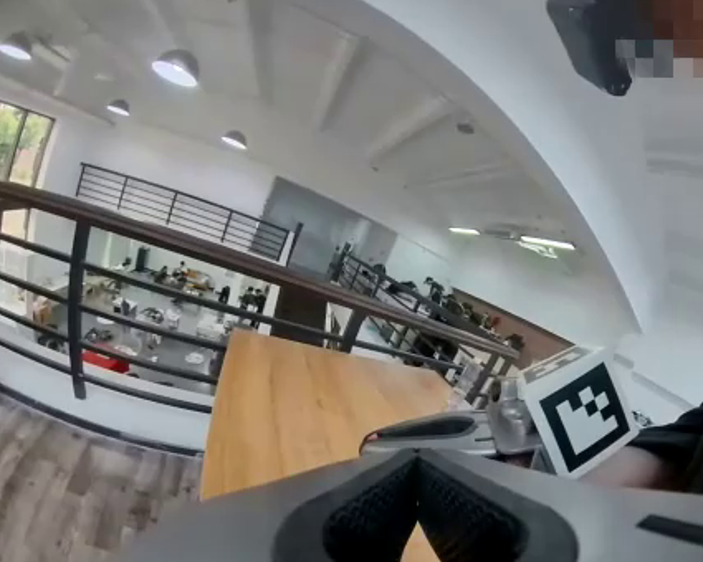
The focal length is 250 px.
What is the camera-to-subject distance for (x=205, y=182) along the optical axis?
202.20 inches

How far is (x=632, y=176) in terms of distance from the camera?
4.481 feet

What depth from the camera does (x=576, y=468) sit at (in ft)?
0.262

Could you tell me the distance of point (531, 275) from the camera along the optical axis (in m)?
4.395

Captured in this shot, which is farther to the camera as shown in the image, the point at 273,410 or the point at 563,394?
the point at 273,410

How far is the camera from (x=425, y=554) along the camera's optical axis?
10.15 inches

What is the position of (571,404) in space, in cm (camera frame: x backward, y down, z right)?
(-9.4, 6.7, 12.3)

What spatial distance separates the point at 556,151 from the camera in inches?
43.35

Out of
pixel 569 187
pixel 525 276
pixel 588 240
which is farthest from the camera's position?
pixel 525 276

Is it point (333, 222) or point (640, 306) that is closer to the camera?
point (640, 306)

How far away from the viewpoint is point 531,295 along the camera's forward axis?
4.273 m

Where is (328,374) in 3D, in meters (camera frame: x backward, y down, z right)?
(-0.806, 0.307, -0.086)

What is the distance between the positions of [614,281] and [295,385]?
2.941m

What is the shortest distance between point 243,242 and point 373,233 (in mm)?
2912

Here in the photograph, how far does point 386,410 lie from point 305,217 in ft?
18.272

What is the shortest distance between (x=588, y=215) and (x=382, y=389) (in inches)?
71.73

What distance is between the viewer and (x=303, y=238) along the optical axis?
19.447ft

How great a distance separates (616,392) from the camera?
0.084 m

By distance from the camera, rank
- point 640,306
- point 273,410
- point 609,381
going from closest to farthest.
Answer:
point 609,381
point 273,410
point 640,306

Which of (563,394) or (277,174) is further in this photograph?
(277,174)

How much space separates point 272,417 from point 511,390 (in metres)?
0.537

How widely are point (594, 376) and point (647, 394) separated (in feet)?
15.869

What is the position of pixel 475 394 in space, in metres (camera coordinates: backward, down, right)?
(-1.595, 0.856, 0.920)
